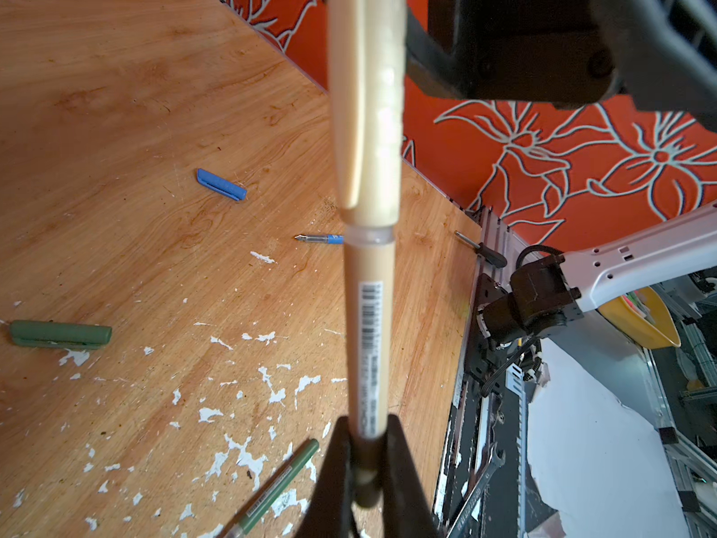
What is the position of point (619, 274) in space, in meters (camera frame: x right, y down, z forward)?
(0.302, 0.005, 0.339)

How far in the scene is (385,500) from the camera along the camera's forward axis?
72 millimetres

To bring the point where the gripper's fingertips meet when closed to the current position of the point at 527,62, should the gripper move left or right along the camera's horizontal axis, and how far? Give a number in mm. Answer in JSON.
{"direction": "right", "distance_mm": 59}

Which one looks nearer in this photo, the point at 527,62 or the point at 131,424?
the point at 527,62

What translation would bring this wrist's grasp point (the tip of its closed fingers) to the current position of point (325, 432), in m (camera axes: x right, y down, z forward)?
(-0.035, 0.103, 0.210)

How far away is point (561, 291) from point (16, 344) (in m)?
0.53

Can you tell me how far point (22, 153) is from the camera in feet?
0.96

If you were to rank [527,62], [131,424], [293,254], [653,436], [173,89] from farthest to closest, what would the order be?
[653,436] → [173,89] → [293,254] → [131,424] → [527,62]

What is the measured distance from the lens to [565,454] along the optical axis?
44.5 cm

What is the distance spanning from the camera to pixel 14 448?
21.2 centimetres

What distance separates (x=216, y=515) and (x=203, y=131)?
1.305 ft

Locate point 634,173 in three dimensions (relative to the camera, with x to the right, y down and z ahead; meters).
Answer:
(0.524, -0.170, 0.548)

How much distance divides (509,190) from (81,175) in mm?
712

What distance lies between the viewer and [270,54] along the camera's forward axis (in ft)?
1.85

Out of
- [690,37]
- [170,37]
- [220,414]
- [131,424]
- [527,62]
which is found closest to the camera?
[690,37]

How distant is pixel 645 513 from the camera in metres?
0.47

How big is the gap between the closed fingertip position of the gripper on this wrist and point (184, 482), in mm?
225

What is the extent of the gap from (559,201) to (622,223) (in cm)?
13.0

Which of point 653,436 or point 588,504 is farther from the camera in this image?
point 653,436

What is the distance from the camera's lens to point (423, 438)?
352mm

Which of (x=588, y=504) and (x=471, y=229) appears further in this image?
(x=471, y=229)

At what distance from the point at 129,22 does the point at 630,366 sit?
1.11 metres

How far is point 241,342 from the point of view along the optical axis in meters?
0.31

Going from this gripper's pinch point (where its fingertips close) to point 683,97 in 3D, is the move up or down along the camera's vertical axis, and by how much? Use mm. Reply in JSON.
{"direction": "up", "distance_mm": 87}

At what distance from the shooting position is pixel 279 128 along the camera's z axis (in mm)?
481

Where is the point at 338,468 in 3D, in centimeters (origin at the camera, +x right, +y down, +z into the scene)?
(-0.5, 4.3, 7.2)

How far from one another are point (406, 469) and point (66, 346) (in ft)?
0.96
